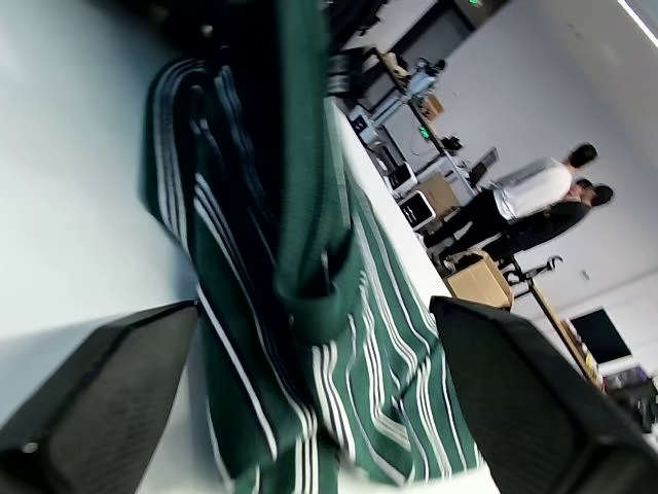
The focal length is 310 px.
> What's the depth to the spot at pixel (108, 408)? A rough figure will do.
0.06 metres
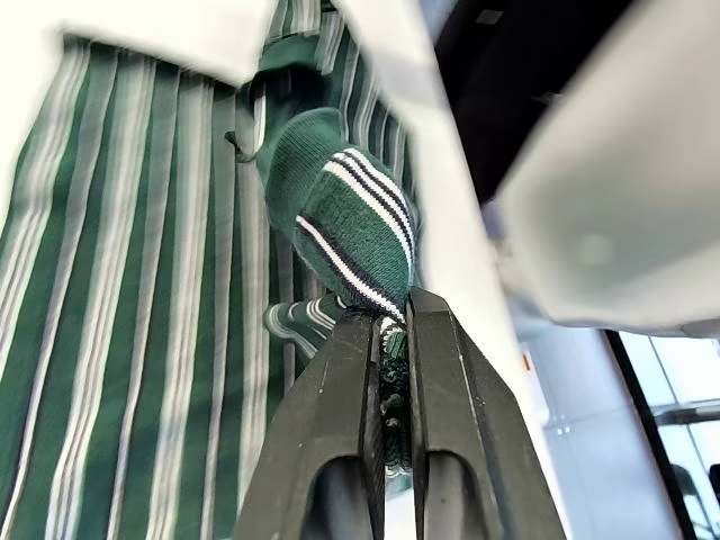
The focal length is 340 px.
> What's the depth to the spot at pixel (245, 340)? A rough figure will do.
0.19 metres
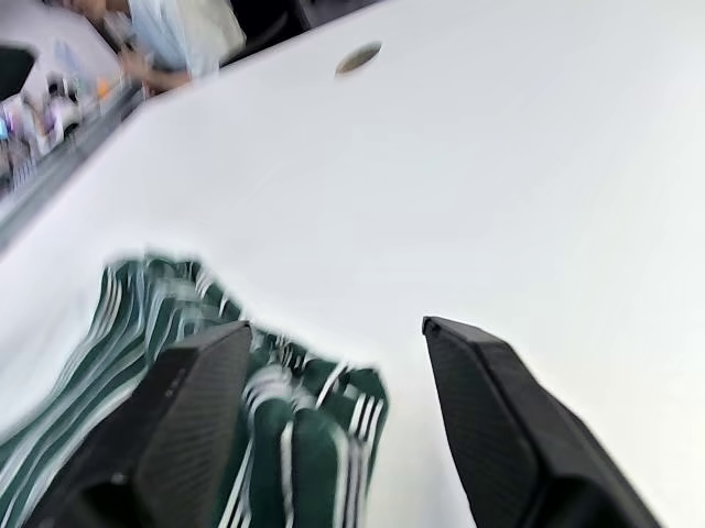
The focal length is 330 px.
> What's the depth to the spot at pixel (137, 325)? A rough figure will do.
0.24 metres
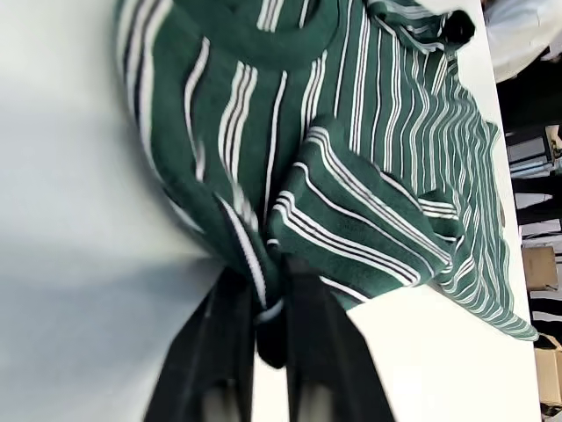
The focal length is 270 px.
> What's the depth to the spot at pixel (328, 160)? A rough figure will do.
0.13 metres
